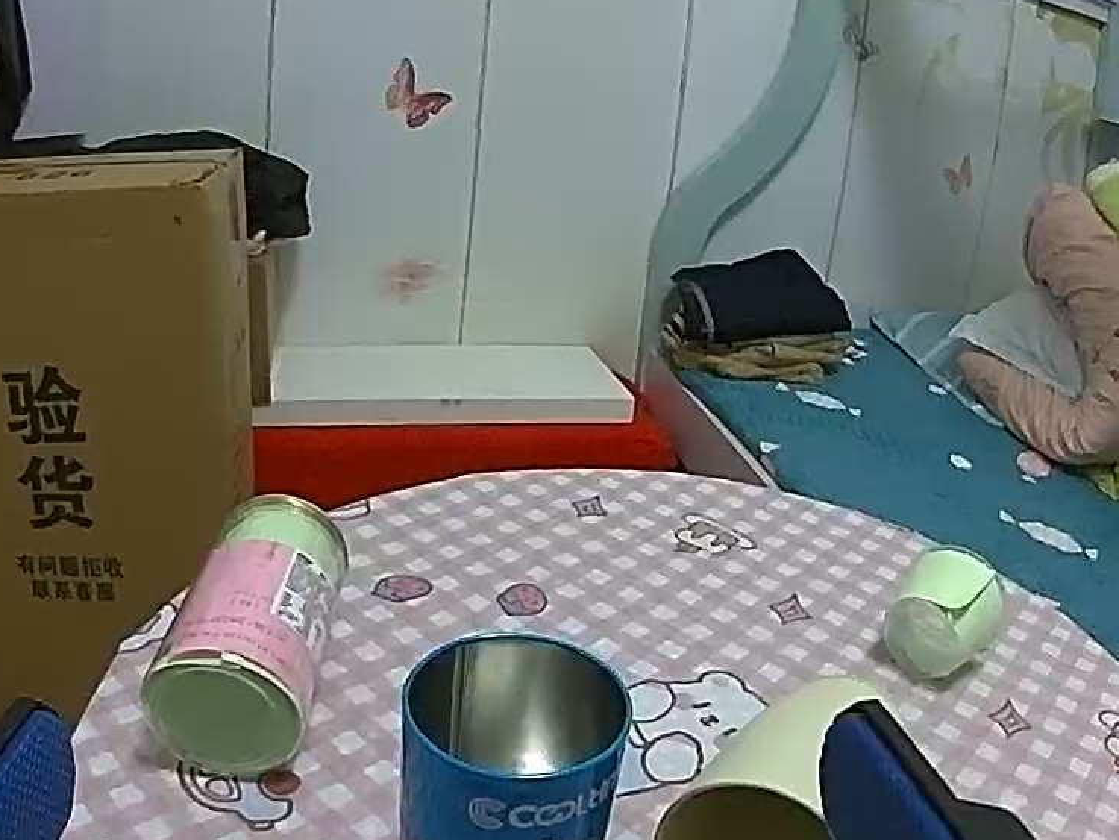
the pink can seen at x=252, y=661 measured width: 6.4 cm.
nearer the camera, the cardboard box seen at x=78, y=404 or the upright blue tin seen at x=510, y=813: The upright blue tin.
